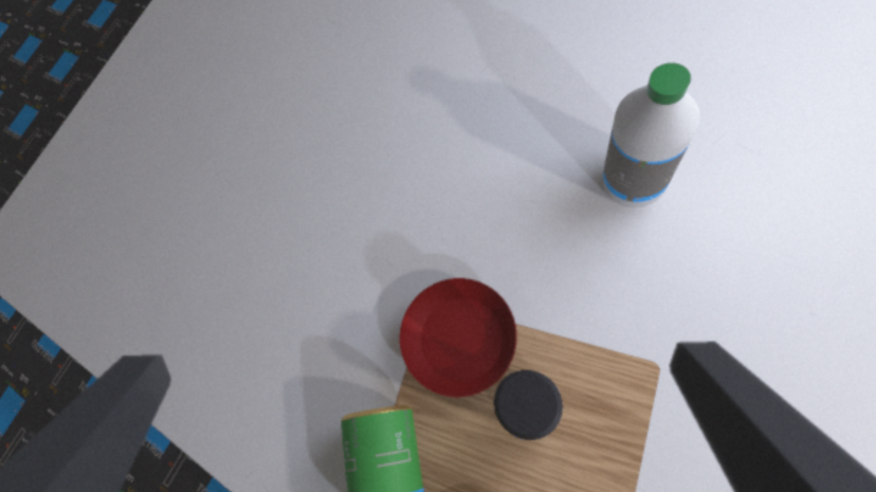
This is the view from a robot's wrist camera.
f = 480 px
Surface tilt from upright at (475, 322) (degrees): 90
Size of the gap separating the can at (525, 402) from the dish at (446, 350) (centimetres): 1.3
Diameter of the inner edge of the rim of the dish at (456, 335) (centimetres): 12.4
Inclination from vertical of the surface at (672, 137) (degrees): 32
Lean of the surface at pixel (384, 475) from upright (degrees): 69
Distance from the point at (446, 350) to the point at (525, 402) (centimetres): 16.7
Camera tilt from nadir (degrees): 23
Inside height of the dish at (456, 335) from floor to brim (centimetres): 2.6
